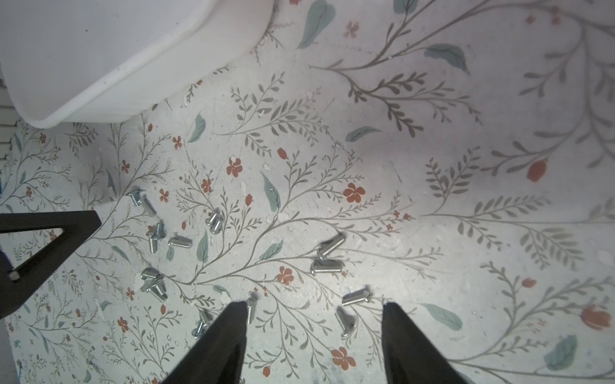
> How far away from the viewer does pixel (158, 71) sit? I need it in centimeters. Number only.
15.7
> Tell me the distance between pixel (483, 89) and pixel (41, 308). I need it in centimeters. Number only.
61.7
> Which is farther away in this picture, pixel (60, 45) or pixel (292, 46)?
pixel (60, 45)
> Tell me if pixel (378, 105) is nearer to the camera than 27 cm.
Yes
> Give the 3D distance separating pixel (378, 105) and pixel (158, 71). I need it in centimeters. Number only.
14.9
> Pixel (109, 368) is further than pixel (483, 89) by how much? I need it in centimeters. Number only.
19.8
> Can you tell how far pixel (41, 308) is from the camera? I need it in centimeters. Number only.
38.4
